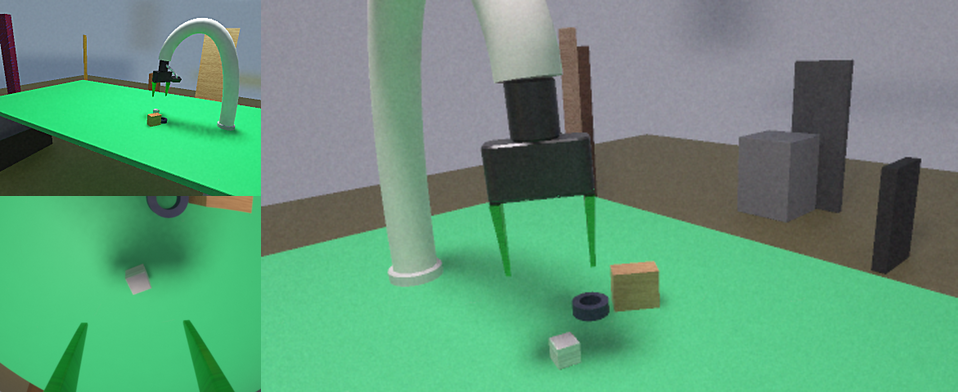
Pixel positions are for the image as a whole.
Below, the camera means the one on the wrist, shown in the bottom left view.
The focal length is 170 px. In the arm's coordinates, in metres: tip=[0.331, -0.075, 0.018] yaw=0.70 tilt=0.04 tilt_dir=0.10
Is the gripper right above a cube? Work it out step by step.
Cube: pixel (137, 279)
Spot straight below the gripper: (132, 279)
Offset right in the picture ≈ 0.008 m
Offset up in the picture ≈ 0.001 m
Picture right, in the arm's axes = (cos(yaw), sin(yaw)) = (cos(0.70), sin(0.70)) = (0.765, 0.644)
Picture up, in the arm's axes = (-sin(yaw), cos(yaw)) = (-0.644, 0.765)
Move = offset right × picture right + offset up × picture up = 0.008 × (0.765, 0.644) + 0.001 × (-0.644, 0.765) = (0.005, 0.006) m
New position = tip + move = (0.331, -0.075) + (0.005, 0.006) = (0.336, -0.069) m
Length of the move = √(0.005² + 0.006²) = 0.008 m
Lined up (within 0.02 m)? 0.008 < 0.02, so yes
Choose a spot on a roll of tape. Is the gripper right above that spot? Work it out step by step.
Roll of tape: pixel (180, 197)
Spot straight below the gripper: (132, 279)
Offset right in the picture ≈ 0.065 m
Offset up in the picture ≈ 0.111 m
Picture right, in the arm's axes = (cos(yaw), sin(yaw)) = (cos(0.70), sin(0.70)) = (0.765, 0.644)
Picture up, in the arm's axes = (-sin(yaw), cos(yaw)) = (-0.644, 0.765)
Move = offset right × picture right + offset up × picture up = 0.065 × (0.765, 0.644) + 0.111 × (-0.644, 0.765) = (-0.022, 0.127) m
New position = tip + move = (0.331, -0.075) + (-0.022, 0.127) = (0.309, 0.052) m
Length of the move = √((-0.022)² + 0.127²) = 0.129 m
Lined up (within 0.02 m)? 0.129 ≥ 0.02, so no
